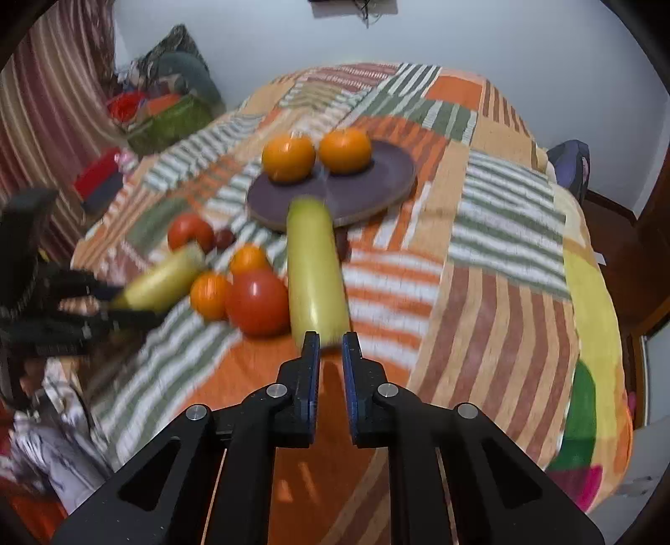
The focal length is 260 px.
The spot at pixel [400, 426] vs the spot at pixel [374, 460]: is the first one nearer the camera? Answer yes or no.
Yes
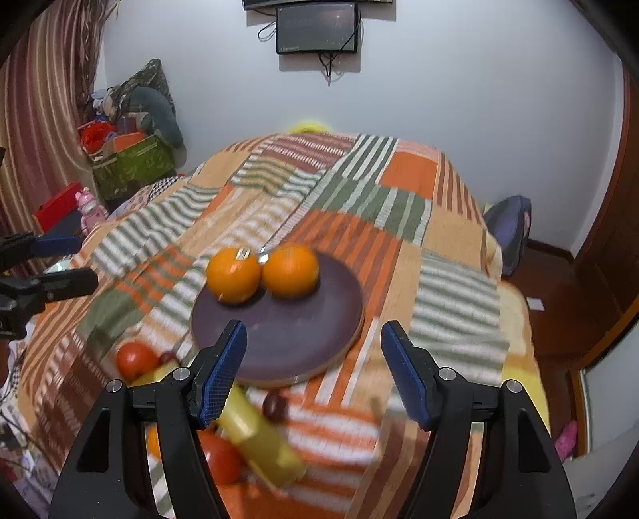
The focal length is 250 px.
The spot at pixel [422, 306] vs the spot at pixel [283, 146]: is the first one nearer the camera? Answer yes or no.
Yes
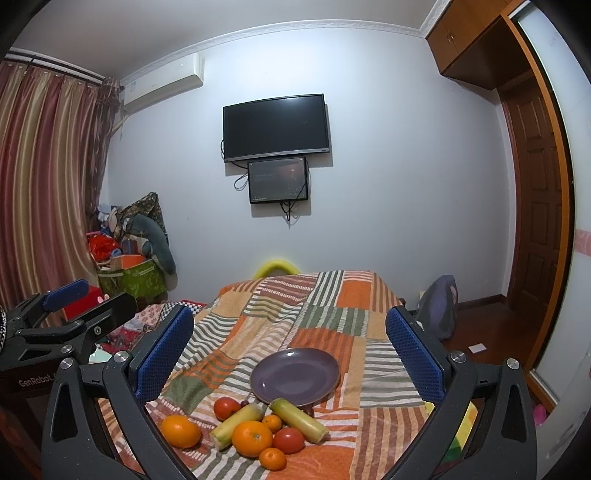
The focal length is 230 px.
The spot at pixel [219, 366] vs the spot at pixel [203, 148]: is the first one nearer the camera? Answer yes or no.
Yes
